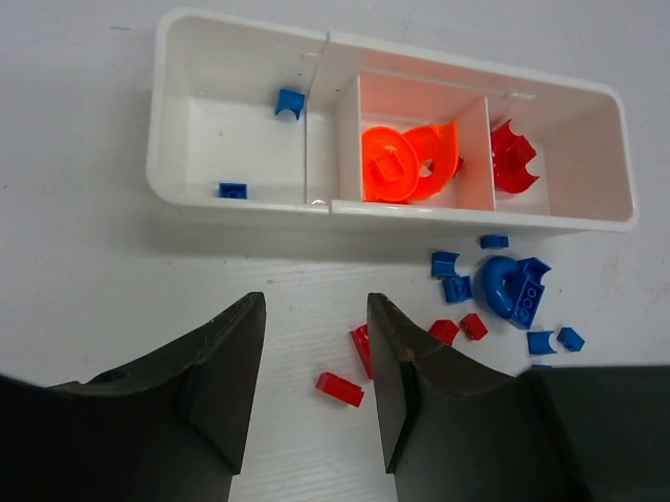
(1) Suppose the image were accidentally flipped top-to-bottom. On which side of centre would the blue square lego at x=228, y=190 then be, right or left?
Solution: left
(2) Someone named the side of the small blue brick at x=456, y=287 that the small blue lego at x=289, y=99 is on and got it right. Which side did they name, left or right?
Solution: left
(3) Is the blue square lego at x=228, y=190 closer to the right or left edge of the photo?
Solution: left
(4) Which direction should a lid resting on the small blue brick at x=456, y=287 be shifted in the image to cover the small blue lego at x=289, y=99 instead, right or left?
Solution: left
